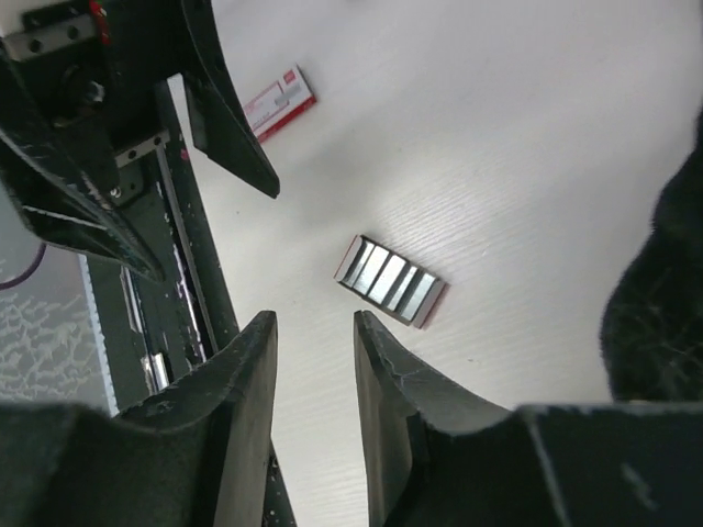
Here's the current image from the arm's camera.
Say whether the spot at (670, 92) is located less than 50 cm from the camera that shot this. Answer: Yes.
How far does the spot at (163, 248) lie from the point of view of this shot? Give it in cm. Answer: It's roughly 44.5 cm from the lens.
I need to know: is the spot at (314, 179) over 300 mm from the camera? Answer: Yes.
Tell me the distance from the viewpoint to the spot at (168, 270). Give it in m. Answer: It's about 0.438 m away.
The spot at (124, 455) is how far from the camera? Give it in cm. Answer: Roughly 4.4 cm from the viewpoint.
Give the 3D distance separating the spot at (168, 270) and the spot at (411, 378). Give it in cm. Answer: It comes to 39.4 cm.
